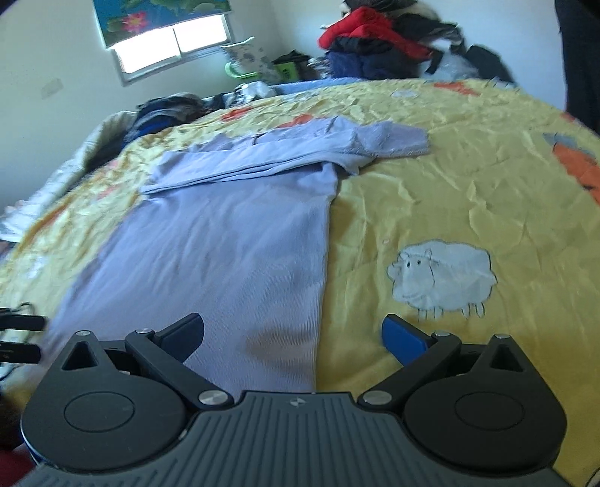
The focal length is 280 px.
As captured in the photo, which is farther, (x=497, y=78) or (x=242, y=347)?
(x=497, y=78)

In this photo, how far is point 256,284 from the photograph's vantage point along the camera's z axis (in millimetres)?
190

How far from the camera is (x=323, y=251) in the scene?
19.6 centimetres

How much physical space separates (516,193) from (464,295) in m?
0.142

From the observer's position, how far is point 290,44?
2302 mm

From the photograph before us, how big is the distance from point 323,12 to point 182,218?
2.597m

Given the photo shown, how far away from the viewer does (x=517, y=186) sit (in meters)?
0.202

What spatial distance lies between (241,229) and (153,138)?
2.285ft

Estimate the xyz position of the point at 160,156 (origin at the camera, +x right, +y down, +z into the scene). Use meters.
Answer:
(-0.311, -0.212, 0.557)

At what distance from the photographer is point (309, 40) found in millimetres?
2121

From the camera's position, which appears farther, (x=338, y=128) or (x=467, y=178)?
(x=338, y=128)

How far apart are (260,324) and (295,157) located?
0.747ft

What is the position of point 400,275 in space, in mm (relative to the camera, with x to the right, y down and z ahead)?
(66, 17, 169)

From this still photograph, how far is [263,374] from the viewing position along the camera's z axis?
138 mm

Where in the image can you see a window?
(173, 41)

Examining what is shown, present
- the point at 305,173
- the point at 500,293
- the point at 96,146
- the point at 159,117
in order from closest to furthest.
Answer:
the point at 500,293
the point at 305,173
the point at 159,117
the point at 96,146

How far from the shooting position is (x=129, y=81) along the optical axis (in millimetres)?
1627

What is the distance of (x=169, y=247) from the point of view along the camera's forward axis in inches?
10.04

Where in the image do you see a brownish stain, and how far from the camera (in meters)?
(277, 343), 0.151 meters
